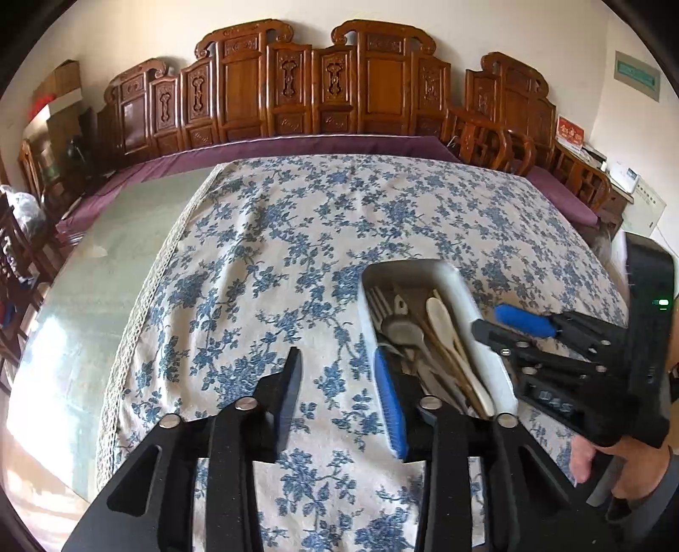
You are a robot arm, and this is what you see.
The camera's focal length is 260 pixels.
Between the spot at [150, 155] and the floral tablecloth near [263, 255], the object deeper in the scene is the spot at [150, 155].
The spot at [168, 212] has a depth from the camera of 472 mm.
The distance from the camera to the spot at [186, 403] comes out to 227 mm.
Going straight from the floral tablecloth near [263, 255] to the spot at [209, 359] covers 177 mm.
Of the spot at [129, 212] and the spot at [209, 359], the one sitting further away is the spot at [129, 212].
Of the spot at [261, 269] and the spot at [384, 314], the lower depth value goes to the spot at [384, 314].
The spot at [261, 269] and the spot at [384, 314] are 183 mm apart.
